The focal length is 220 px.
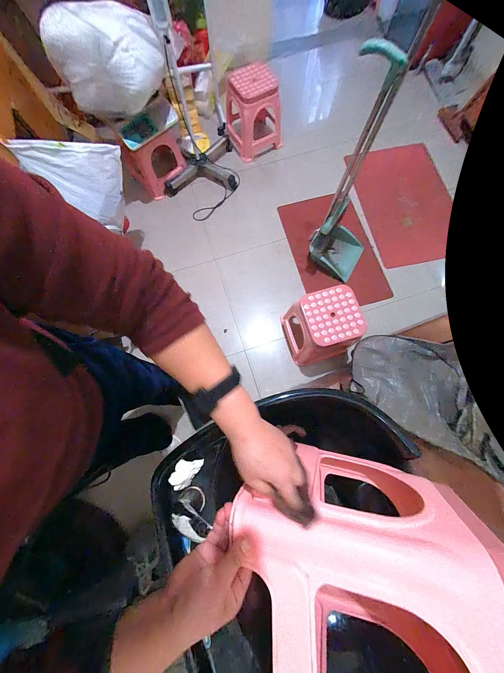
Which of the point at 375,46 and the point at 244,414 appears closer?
the point at 244,414

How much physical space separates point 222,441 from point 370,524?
277 millimetres

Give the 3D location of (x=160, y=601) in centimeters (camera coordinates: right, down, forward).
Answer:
(-10.0, 28.9, 24.4)

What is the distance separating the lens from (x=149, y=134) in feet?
3.898

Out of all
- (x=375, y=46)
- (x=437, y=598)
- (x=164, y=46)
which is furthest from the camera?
(x=164, y=46)

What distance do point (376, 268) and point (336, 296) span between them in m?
0.668

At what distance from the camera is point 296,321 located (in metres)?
1.365

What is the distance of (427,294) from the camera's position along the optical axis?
1313 mm

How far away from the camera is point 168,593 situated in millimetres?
250

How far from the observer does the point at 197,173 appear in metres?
1.495

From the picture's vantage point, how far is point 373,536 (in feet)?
0.898

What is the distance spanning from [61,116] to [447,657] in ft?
8.027

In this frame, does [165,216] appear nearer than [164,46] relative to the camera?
No

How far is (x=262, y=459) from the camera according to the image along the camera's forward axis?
0.276 meters

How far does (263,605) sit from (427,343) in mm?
731

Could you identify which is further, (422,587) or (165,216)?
(165,216)

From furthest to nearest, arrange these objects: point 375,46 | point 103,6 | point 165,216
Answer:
point 165,216, point 103,6, point 375,46

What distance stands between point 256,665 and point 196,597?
13.02 inches

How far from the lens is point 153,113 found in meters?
1.080

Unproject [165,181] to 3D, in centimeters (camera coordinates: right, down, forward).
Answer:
(-57.6, -102.7, 148.4)

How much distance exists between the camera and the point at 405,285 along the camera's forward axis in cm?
137.6

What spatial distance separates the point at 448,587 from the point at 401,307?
1.368 meters

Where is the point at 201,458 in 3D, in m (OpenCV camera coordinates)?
(-0.103, 0.248, 0.453)
